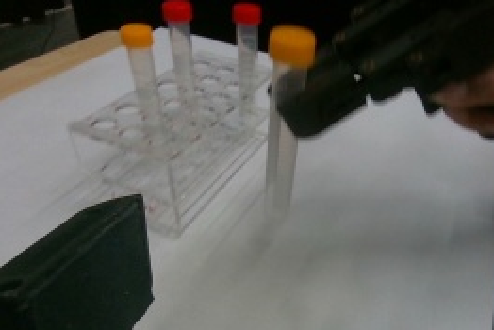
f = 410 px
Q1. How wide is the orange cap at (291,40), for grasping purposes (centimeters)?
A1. 2.0 centimeters

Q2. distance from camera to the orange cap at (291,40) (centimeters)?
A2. 18.1 centimeters

